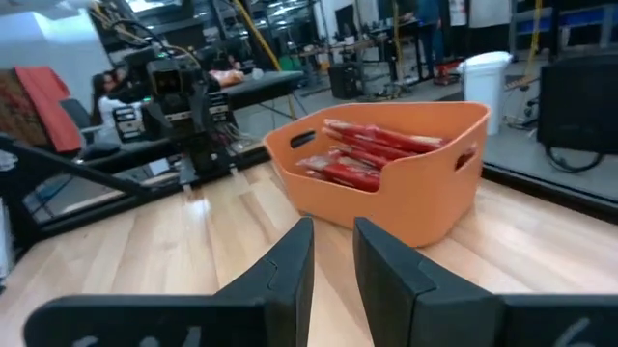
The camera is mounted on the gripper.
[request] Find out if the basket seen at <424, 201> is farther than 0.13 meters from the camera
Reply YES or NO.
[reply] YES
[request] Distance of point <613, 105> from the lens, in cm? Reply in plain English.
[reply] Point <613, 105> appears at a camera distance of 173.6 centimeters.
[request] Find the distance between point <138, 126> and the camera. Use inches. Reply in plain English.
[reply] Point <138, 126> lies at roughly 20.1 inches from the camera.
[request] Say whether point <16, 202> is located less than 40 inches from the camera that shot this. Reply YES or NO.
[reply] YES
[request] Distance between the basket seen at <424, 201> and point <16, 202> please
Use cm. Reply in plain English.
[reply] distance from the basket seen at <424, 201> to point <16, 202> is roughly 72.3 centimeters
